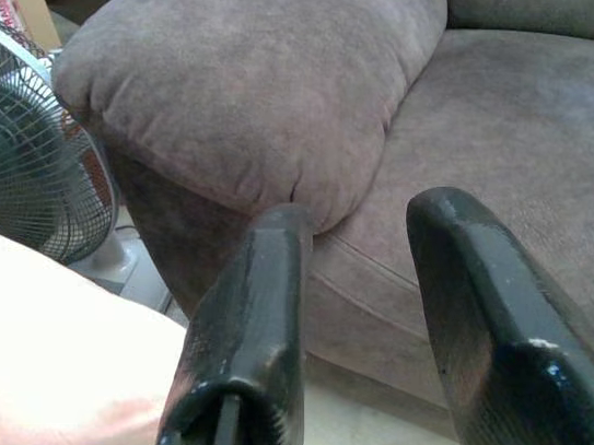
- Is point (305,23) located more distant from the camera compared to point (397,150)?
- No.
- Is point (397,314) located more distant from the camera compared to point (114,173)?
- No.
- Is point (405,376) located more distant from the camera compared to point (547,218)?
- Yes.
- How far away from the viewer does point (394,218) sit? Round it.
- 38 centimeters.
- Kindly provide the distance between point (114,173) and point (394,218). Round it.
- 28 centimeters.
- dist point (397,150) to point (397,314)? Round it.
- 15 centimeters.
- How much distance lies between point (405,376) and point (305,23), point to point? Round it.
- 33 centimeters.
